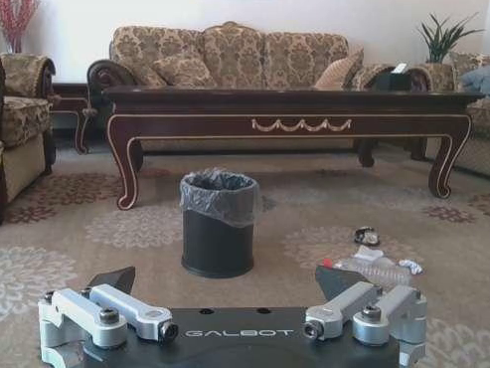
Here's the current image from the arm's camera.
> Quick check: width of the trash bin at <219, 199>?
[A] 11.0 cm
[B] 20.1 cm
B
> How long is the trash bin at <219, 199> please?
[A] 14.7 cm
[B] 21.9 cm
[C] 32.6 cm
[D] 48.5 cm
C
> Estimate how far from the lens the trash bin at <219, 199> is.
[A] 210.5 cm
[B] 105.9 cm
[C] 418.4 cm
B
